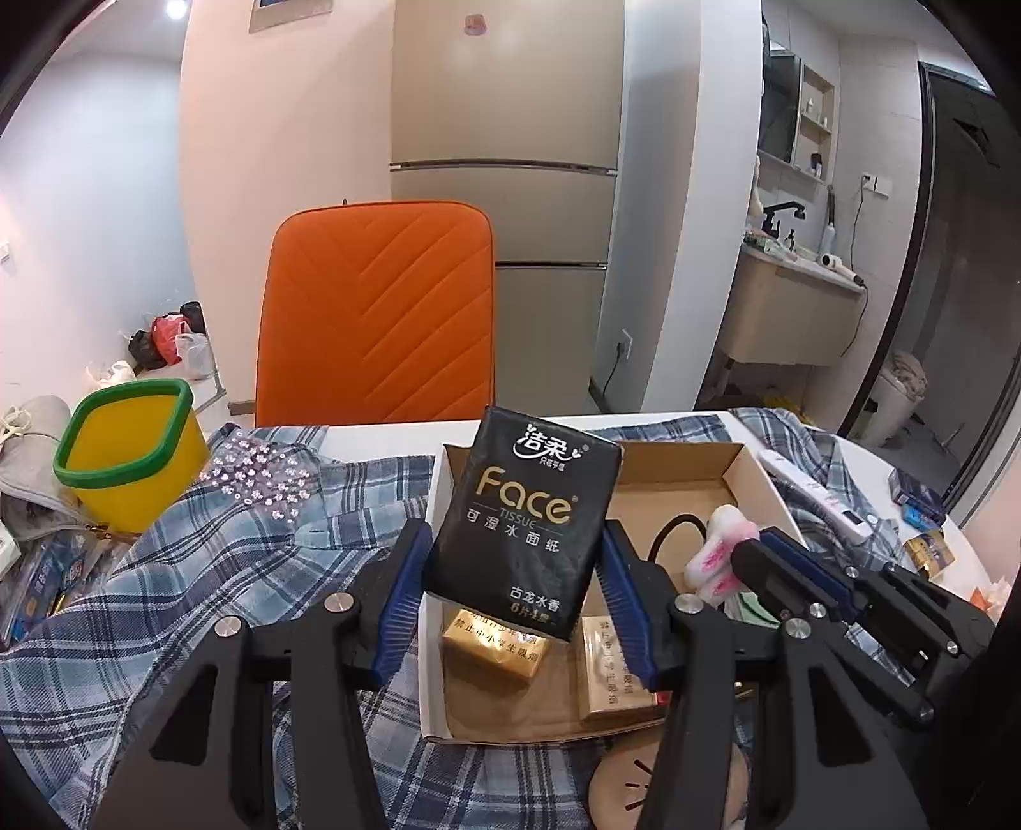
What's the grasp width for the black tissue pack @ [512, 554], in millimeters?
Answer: approx. 45 millimeters
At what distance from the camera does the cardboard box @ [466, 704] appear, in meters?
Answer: approx. 0.167 meters
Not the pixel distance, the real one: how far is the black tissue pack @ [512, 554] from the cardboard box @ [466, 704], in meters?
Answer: approx. 0.126 meters
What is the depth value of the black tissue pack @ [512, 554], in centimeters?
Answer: approx. 10.8 centimeters
